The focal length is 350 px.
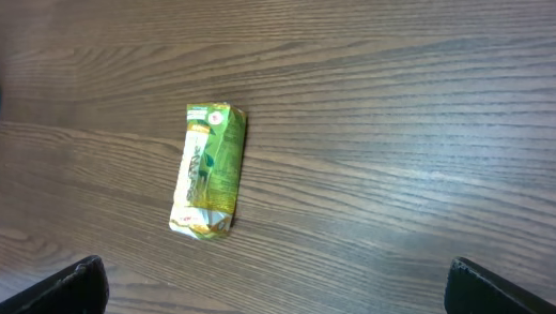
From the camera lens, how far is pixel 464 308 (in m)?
0.087

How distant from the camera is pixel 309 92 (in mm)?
353

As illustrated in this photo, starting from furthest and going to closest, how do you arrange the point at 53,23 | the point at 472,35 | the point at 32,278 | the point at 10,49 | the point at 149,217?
the point at 10,49, the point at 53,23, the point at 32,278, the point at 149,217, the point at 472,35

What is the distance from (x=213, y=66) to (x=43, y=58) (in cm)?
34.1

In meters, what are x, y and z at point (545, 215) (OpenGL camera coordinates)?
(0.202, -0.044, -0.261)

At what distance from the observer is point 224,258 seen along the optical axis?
0.368 m

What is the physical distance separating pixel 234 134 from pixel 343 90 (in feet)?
0.383

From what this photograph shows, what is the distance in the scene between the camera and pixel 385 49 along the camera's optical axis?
327mm

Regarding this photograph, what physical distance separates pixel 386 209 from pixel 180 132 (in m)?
0.250

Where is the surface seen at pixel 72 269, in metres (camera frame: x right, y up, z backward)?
(-0.049, -0.027, -0.082)

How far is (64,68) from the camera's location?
52.4cm

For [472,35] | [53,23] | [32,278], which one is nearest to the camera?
[472,35]

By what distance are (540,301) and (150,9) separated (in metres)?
0.510

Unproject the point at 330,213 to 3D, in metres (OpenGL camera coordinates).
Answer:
(0.050, -0.053, -0.328)

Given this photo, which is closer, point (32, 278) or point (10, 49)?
point (32, 278)

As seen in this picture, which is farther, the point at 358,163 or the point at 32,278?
the point at 32,278

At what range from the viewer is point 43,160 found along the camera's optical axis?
0.515 meters

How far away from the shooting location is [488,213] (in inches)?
10.89

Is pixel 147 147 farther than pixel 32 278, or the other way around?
pixel 32 278

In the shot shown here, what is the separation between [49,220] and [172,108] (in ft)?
0.837

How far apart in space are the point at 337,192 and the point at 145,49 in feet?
1.044

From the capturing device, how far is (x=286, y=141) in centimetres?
35.6

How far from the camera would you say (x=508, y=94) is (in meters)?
0.281
